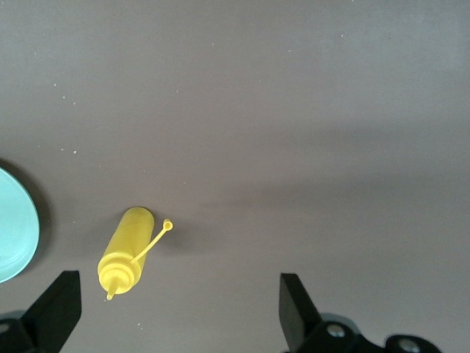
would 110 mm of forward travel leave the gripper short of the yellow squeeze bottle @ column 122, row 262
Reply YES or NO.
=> YES
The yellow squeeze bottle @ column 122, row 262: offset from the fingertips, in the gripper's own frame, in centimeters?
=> left 7.7 cm, down 7.8 cm, forward 19.5 cm
